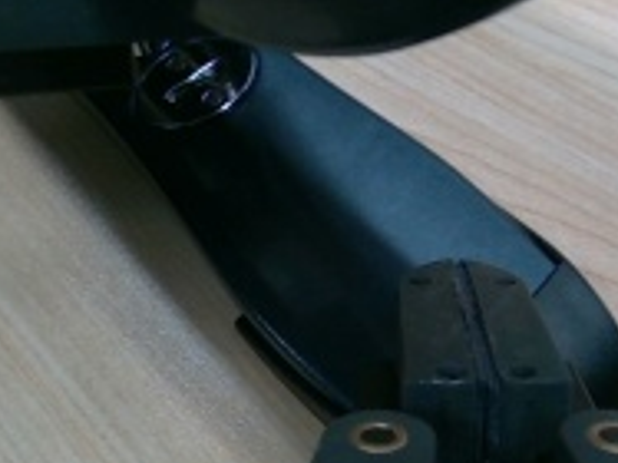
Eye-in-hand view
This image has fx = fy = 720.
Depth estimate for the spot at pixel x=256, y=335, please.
12.7 centimetres
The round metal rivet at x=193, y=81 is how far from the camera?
15.4 centimetres
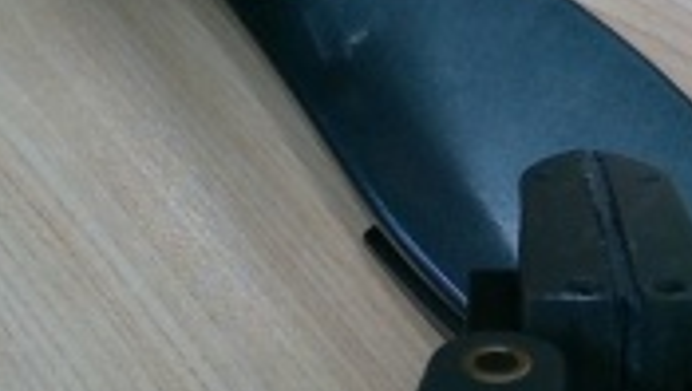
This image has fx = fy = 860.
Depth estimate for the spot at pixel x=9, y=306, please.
14.5 centimetres
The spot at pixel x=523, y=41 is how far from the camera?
12.8 centimetres
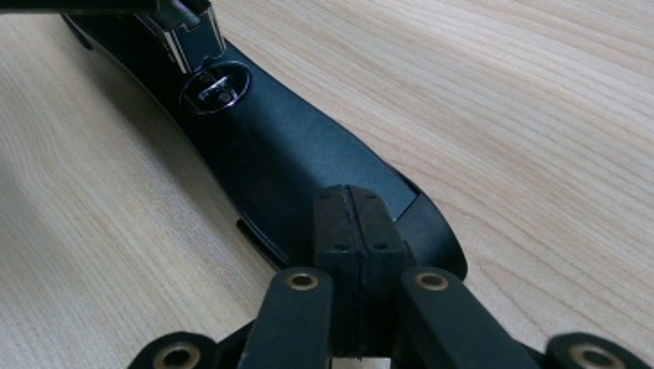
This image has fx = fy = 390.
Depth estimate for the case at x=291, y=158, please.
12.9 centimetres
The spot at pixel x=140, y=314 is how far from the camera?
12.0 centimetres
